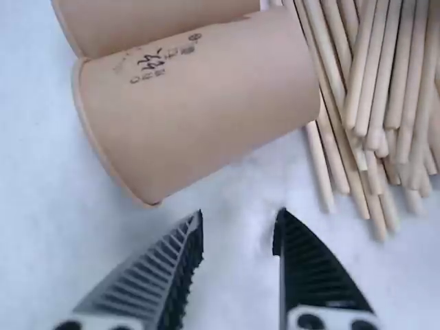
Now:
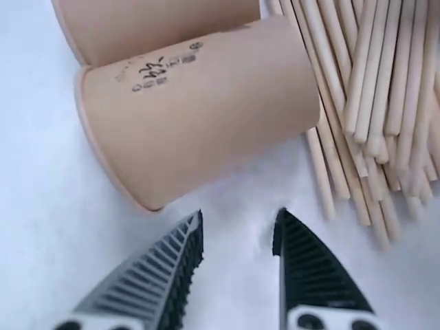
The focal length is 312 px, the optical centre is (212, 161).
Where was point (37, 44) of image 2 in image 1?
[32, 36]
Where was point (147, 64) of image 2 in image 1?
[145, 56]
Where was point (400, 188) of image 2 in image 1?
[400, 182]
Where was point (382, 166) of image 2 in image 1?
[382, 159]
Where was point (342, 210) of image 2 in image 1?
[341, 204]
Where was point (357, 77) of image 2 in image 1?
[357, 70]
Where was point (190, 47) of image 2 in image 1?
[189, 38]
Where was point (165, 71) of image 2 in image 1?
[163, 62]
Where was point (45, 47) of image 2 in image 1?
[40, 39]
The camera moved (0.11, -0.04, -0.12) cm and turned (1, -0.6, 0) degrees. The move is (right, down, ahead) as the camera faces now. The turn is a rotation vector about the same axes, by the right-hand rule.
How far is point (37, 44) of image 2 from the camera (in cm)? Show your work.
In image 1: (32, 36)
Lens distortion: small
Without the rotation = (32, 36) rotated by (-1, 0.6, 0) degrees = (38, 43)
Parallax in x = 38 - 37 = 1 px, too small to triangulate
Depth by eye: about 19.3 cm
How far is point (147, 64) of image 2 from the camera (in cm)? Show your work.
In image 1: (145, 56)
Lens distortion: small
Without the rotation = (145, 56) rotated by (-1, 0.6, 0) degrees = (149, 62)
Parallax in x = 149 - 147 = 2 px, too small to triangulate
Depth by eye: about 11.1 cm
